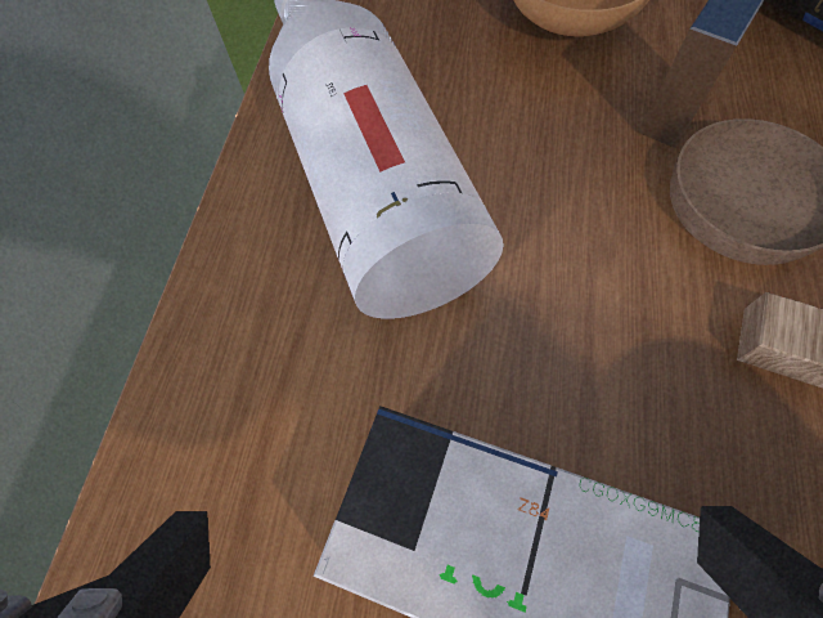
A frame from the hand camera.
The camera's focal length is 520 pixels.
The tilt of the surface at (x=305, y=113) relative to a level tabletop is 49°.
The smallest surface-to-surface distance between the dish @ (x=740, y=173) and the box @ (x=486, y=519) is 129 mm.
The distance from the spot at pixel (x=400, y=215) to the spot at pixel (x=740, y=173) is 192 mm.
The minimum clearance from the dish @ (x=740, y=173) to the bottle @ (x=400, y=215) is 100 mm.
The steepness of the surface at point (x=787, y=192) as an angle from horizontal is 0°.
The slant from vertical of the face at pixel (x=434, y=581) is 90°.
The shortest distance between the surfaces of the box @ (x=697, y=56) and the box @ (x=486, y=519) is 192 mm.
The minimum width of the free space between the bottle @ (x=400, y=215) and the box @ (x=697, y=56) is 113 mm.
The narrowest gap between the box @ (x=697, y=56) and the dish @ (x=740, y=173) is 5 mm.
